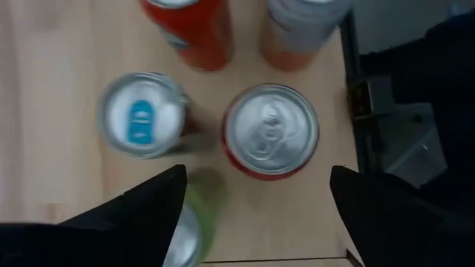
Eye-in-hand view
**Question:** If a tool sweeps the blue-tabbed can at <141, 115> leftward in the camera image, does the blue-tabbed can at <141, 115> get closer to the red can at <271, 132>?
**Answer:** no

**Question:** After turning the printed photo 360 degrees, which side of the pale can at <304, 26> is the orange-red can at <189, 30> on, left or right?
**Answer:** left

**Question:** Suppose the red can at <271, 132> leans over sideways onto the orange-red can at <189, 30>. Which side of the red can at <271, 132> should be propped, right or left, camera's view?
**Answer:** left

